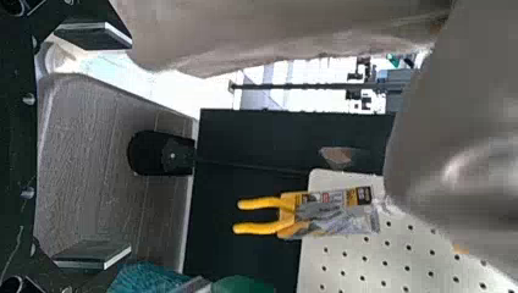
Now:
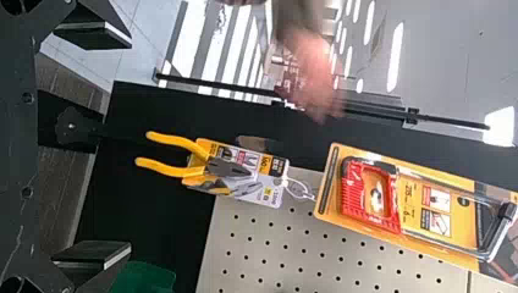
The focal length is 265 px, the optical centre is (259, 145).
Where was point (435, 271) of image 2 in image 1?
out of view
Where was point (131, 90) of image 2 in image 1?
[216, 116]
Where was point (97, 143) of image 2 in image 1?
[192, 166]
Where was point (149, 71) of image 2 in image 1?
[225, 85]
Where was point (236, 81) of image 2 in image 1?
[306, 74]
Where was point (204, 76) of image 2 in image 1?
[275, 77]
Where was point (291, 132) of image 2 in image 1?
[378, 139]
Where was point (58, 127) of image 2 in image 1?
[163, 159]
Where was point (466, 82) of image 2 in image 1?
out of view
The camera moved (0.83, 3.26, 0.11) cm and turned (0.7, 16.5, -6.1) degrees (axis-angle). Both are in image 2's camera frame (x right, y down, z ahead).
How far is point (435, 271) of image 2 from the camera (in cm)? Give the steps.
Same point in image 1: out of view, so can't triangulate
Depth by eye ≈ 39.1 cm
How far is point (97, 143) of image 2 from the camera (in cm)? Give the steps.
Same point in image 1: (192, 166)
Lens distortion: small
Without the rotation = (192, 166) rotated by (-0.7, -16.5, 6.1) degrees = (99, 160)
Disparity in y = 160 - 143 = 17 px
Pixels from centre = 160 - 145 = 15 px
Depth = (focal length * move down - pixels from centre * move ahead) / disparity = (265 * 3.26 - 15 * 0.11) / 17 = (863.9 - 1.65) / 17 = 862.25 / 17 = 50.7 cm
